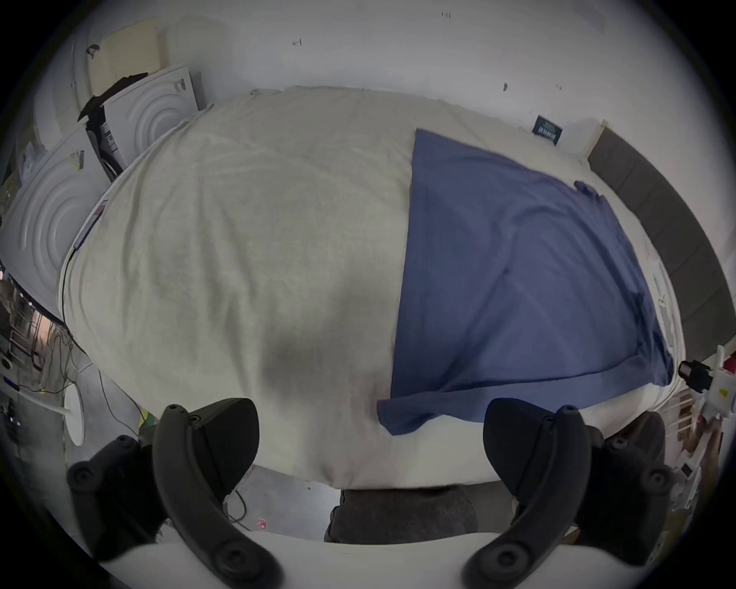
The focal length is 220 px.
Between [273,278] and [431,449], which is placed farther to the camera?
[273,278]

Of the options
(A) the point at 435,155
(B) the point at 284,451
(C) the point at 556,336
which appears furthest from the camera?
(A) the point at 435,155

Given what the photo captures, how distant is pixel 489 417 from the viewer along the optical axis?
7.8 centimetres

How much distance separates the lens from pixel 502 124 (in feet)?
1.320

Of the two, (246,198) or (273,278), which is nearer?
(273,278)

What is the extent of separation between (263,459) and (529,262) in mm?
280

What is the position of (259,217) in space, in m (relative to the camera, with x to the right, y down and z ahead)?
(-0.107, -0.076, 0.189)

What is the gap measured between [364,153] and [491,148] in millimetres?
239

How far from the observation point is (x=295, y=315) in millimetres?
151

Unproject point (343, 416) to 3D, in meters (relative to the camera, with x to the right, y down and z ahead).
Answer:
(-0.016, 0.078, 0.125)

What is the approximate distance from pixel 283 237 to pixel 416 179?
0.508 ft

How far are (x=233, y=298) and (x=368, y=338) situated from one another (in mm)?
112

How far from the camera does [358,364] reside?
139 millimetres

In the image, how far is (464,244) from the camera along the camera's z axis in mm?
180

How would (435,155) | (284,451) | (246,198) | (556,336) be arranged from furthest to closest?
(435,155) → (246,198) → (556,336) → (284,451)

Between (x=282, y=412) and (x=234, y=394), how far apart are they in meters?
0.038

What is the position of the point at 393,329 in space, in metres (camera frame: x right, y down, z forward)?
(0.018, 0.024, 0.151)

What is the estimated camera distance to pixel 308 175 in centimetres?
21.8

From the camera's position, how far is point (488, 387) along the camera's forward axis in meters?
0.134

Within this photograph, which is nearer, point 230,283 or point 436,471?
point 436,471

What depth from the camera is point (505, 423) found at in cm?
6.6

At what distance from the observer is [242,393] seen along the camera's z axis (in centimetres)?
12.6

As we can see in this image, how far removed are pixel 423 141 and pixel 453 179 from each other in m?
0.102
